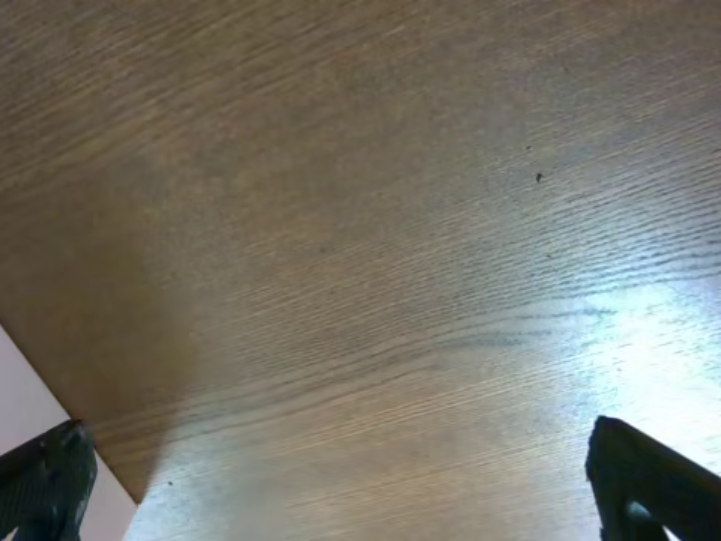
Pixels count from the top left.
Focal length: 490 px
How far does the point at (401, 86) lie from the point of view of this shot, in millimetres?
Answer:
223 mm
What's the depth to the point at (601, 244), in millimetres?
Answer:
250 mm
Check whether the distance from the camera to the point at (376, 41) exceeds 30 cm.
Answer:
no
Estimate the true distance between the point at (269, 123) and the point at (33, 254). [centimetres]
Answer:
15.0 cm
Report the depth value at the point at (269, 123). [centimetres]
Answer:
22.9 cm
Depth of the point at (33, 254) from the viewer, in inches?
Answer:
10.0 in
